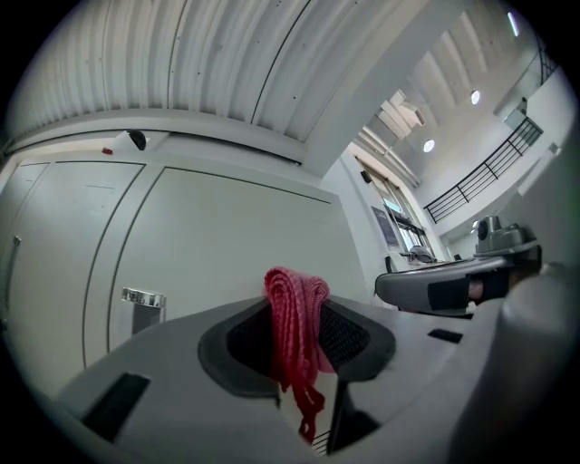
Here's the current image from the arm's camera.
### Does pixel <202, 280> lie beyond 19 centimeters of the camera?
no

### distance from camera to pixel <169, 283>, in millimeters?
87 millimeters

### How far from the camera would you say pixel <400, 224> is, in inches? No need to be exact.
98 inches

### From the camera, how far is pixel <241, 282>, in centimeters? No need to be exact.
12 centimeters

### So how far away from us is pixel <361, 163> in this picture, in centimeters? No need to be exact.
350 centimeters

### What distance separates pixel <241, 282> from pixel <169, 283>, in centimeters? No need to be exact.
6 centimeters

